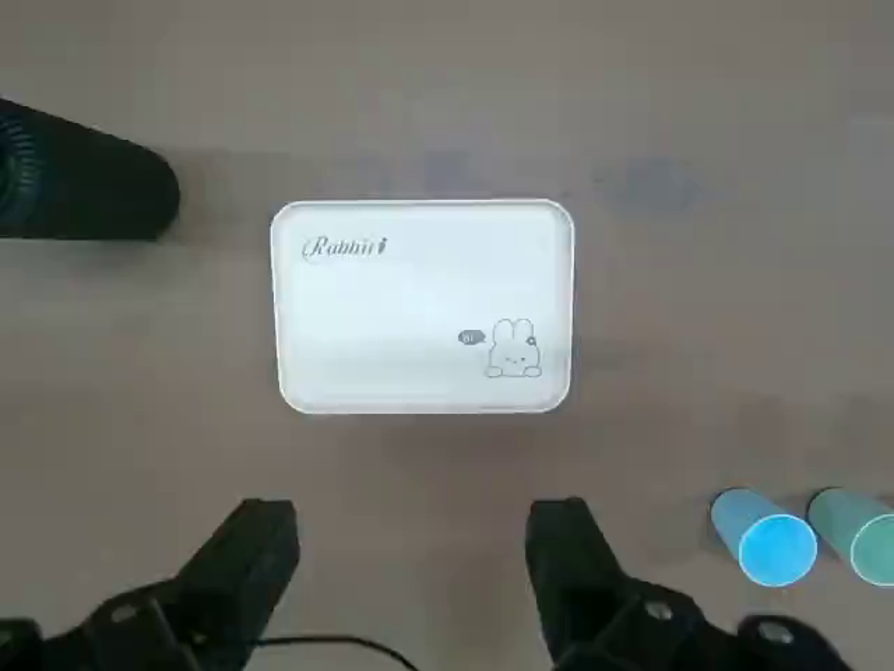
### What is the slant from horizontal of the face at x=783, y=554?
6°

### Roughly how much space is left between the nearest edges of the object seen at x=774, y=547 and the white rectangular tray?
20.4 cm

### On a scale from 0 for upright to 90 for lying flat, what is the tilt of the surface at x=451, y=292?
89°

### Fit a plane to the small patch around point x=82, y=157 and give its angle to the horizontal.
86°

